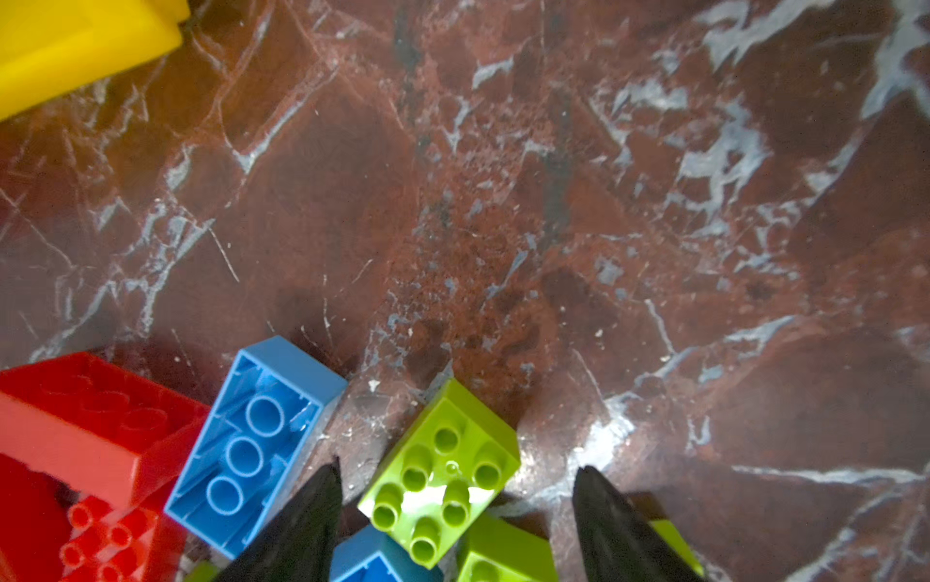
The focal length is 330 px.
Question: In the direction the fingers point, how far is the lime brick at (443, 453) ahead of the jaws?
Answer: 0.2 inches

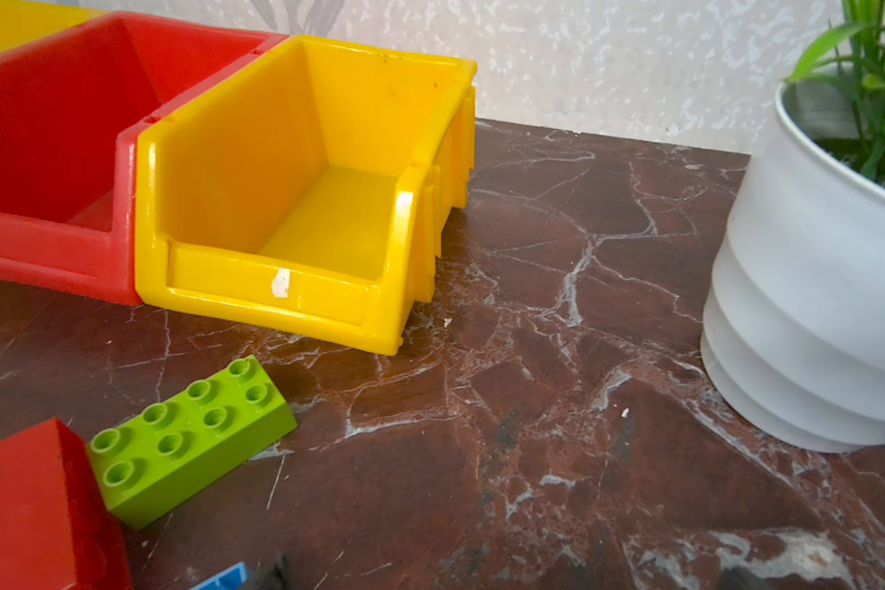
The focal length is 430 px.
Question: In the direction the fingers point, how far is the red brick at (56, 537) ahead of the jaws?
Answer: 1.2 inches

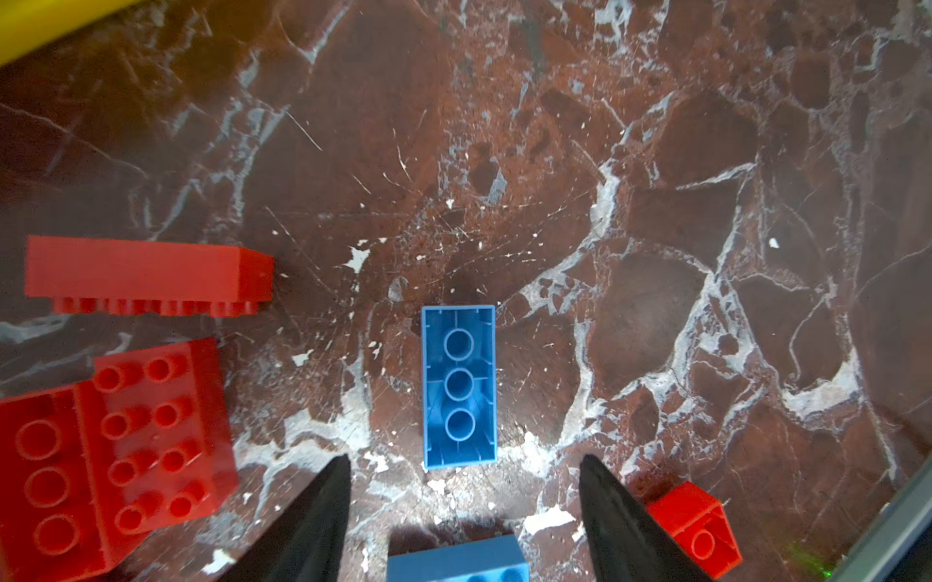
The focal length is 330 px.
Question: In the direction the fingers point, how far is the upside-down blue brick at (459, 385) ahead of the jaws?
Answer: 1.9 inches

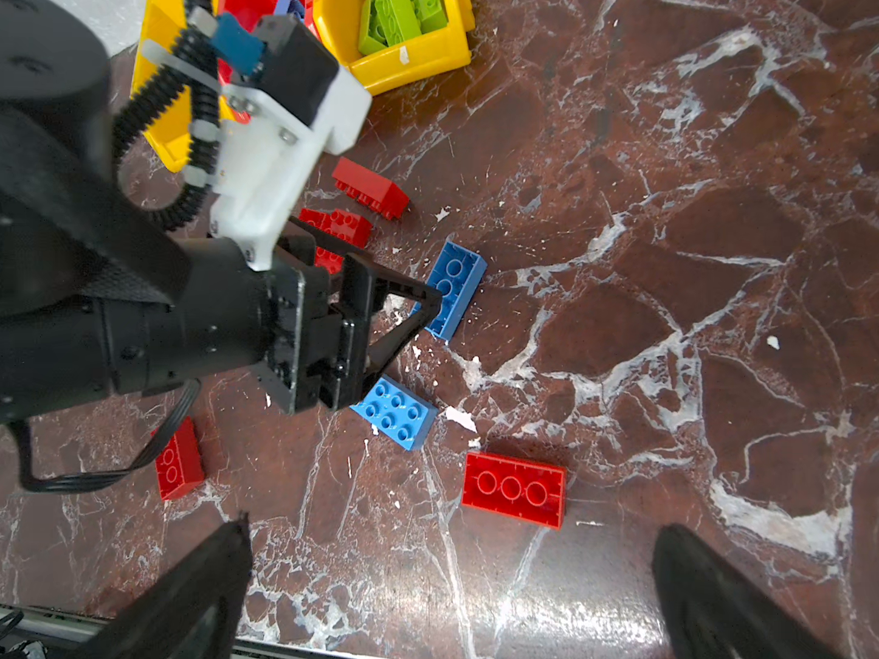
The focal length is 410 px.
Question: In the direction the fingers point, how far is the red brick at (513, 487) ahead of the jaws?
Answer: 5.0 inches

